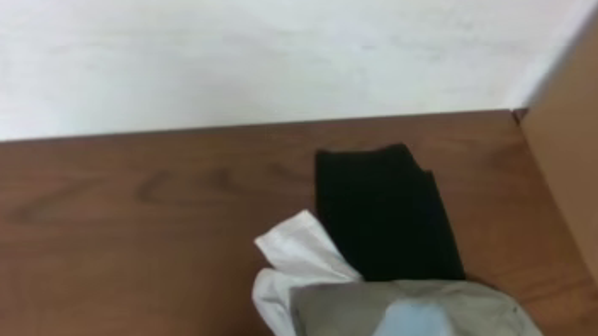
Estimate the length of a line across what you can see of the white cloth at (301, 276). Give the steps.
Actual size ≈ 11.8 cm
Opposite edges: (257, 309), (338, 249)
Apparent size = √((338 - 257)² + (309 - 249)²) = 101 px
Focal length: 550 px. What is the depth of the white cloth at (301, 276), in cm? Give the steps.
Depth = focal length · actual size / apparent size = 550 · 11.8 / 101 = 64.3 cm
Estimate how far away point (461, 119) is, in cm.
81.6
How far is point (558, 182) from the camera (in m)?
0.776
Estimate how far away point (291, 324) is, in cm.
59.2
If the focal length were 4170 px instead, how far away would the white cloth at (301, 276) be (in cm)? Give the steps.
Depth = focal length · actual size / apparent size = 4170 · 11.8 / 101 = 487.2 cm
